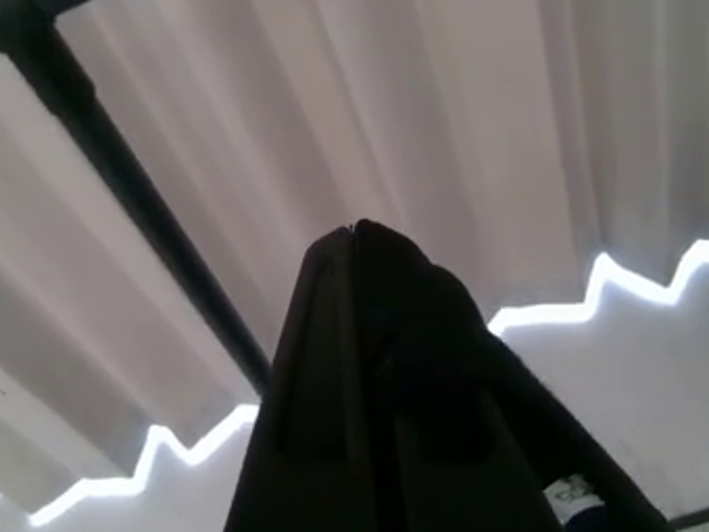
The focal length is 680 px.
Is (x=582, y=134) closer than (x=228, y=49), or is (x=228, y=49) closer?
(x=228, y=49)

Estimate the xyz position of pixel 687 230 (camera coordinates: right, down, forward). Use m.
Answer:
(0.653, -0.070, 1.391)

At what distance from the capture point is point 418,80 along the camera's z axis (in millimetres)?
1105

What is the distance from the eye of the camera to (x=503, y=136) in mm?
1230

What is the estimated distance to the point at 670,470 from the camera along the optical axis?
1.153 meters

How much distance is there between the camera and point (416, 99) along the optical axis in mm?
1132

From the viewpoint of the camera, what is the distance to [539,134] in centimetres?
123.7

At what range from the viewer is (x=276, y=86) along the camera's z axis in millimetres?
1050

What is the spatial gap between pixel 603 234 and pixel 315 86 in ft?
2.357

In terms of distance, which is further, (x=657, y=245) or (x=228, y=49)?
(x=657, y=245)

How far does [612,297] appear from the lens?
1.373m

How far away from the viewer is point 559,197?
134.8cm

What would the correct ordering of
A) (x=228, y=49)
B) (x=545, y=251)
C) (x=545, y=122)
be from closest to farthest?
(x=228, y=49), (x=545, y=122), (x=545, y=251)

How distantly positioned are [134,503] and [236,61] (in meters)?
0.927

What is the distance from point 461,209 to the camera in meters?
1.342

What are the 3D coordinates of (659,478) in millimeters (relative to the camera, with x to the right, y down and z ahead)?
(496, 348, 1145)

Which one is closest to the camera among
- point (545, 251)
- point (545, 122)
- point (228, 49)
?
point (228, 49)

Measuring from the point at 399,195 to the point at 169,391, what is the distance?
0.649 meters

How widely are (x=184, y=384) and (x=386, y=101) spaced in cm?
75.5

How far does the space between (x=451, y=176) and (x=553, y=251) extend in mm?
334

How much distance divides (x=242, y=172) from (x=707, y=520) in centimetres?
92.5

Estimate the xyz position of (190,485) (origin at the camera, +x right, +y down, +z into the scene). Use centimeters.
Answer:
(-33.7, 45.0, 136.7)

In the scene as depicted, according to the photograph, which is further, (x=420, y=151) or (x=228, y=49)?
(x=420, y=151)
